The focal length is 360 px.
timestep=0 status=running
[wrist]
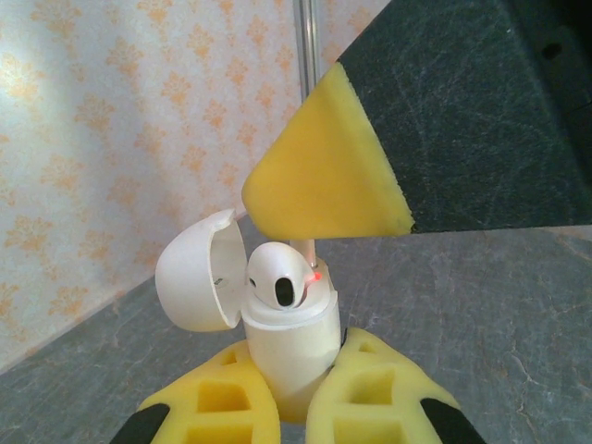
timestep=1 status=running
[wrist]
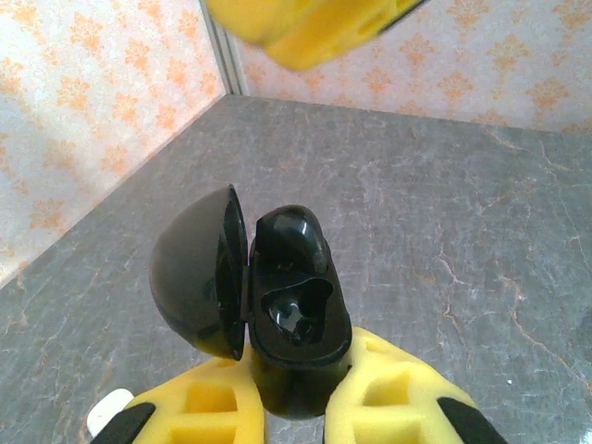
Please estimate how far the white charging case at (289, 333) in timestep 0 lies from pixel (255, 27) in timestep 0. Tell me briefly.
That's roughly 0.757 m.
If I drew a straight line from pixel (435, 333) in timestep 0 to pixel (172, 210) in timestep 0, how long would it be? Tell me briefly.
They're about 0.478 m apart.
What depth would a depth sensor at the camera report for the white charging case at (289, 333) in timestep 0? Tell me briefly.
0.067 m.
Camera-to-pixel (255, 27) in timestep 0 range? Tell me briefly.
The camera is 0.705 m from pixel (255, 27) in timestep 0.
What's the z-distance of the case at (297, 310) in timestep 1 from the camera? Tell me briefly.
The depth is 0.080 m.
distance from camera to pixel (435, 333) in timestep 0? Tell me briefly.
About 0.480 m from the camera.
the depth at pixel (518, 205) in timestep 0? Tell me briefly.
0.061 m, roughly.
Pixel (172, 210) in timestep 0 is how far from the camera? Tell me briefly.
About 0.663 m from the camera.
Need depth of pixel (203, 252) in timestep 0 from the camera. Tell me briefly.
Depth: 0.070 m.
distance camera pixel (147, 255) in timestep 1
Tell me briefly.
Maybe 0.512 m.
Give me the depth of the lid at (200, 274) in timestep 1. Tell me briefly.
0.065 m.
